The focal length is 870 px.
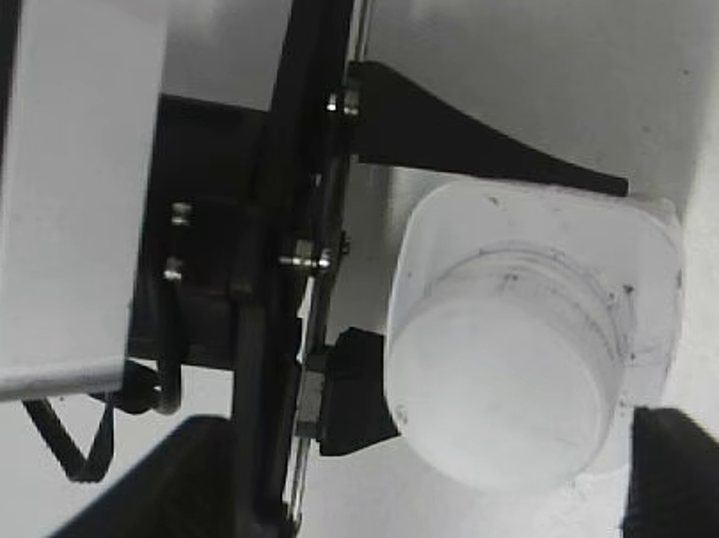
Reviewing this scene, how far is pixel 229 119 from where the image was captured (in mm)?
203

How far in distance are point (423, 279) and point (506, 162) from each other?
0.165ft

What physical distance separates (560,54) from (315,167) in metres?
0.084

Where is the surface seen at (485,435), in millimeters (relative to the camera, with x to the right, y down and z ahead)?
(21, 28, 145)

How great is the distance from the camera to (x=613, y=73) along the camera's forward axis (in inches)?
9.46

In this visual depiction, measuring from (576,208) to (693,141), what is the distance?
9.6 cm

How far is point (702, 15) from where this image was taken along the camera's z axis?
0.750 feet

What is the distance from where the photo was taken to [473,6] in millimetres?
249

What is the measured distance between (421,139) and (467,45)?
0.062 metres

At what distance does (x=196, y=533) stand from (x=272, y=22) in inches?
7.79

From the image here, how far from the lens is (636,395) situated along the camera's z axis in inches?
6.26

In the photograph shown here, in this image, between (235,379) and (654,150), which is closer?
(235,379)

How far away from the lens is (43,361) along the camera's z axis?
14.0 cm

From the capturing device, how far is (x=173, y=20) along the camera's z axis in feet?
0.926

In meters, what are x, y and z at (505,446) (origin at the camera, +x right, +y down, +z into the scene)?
(0.024, 0.030, 0.145)

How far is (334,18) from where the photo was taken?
21.4cm

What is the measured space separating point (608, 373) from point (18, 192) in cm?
9.4

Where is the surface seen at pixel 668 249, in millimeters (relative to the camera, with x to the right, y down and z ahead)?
(57, -4, 158)

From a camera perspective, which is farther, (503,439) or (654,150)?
(654,150)

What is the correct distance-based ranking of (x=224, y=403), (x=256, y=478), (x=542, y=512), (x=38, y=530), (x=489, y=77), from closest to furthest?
(x=256, y=478) → (x=489, y=77) → (x=542, y=512) → (x=224, y=403) → (x=38, y=530)

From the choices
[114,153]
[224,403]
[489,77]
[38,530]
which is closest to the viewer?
[114,153]

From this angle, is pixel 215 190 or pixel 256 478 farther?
pixel 256 478

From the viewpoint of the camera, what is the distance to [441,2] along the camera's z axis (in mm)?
252
